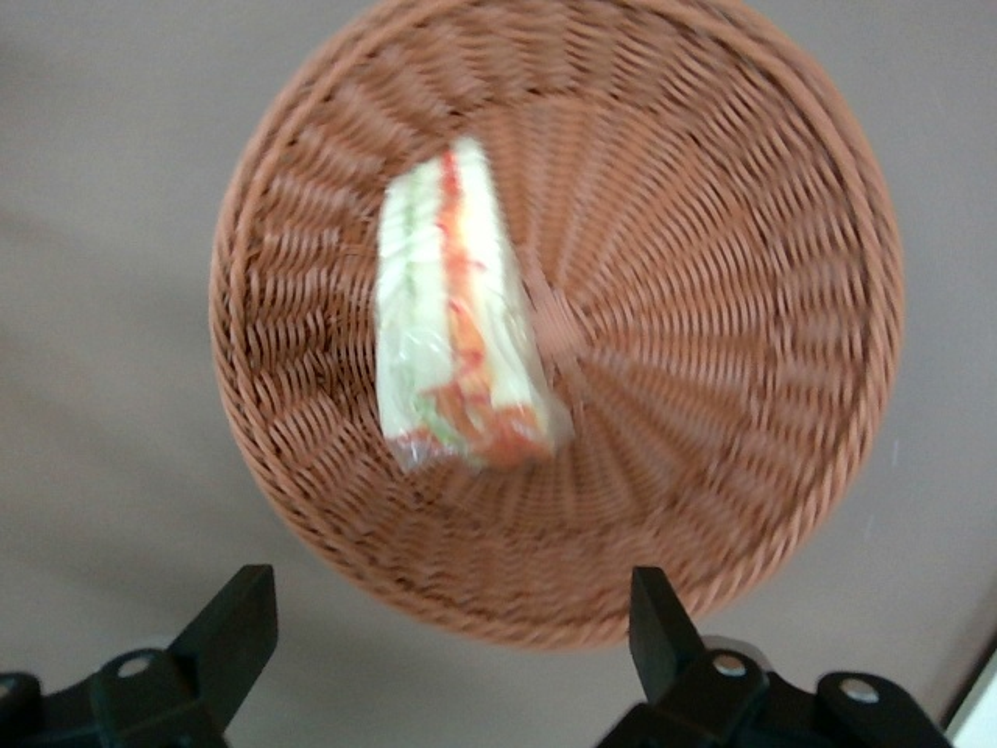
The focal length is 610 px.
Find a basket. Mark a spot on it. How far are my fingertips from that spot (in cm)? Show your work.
Where the fingertips would meet: at (457, 575), depth ≈ 16.3 cm
Basket: at (694, 195), depth ≈ 28.3 cm
Forward = object depth - fingertip depth = 28.3 - 16.3 = 12.0 cm
Right of the fingertips ≈ 10.2 cm
Down from the fingertips ≈ -14.0 cm
Total distance = √(forward² + right² + down²) = √(12.0² + 10.2² + (-14.0)²) = 21.1 cm
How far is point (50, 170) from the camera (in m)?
0.304
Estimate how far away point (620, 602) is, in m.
0.286
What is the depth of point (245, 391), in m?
0.267
